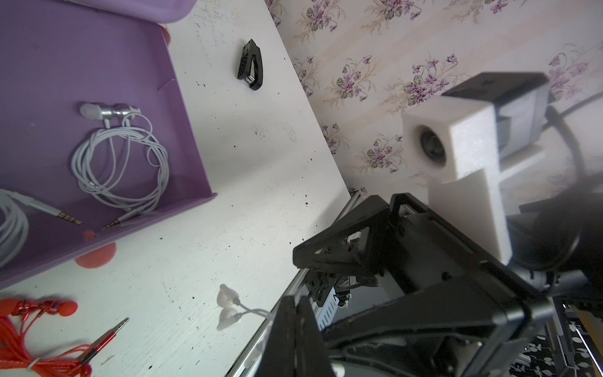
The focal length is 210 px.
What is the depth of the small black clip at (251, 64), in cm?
49.7
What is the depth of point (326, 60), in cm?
67.2
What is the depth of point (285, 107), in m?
0.553
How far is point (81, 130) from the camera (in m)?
0.180
